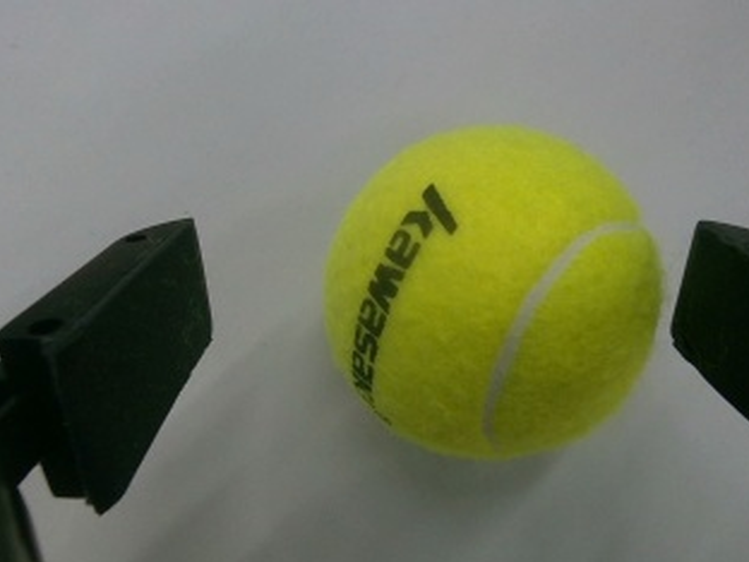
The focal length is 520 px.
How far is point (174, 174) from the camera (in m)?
0.144
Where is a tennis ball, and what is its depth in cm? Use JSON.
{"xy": [490, 294], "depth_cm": 7.6}
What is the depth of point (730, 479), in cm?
13.2
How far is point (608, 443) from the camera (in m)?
0.131
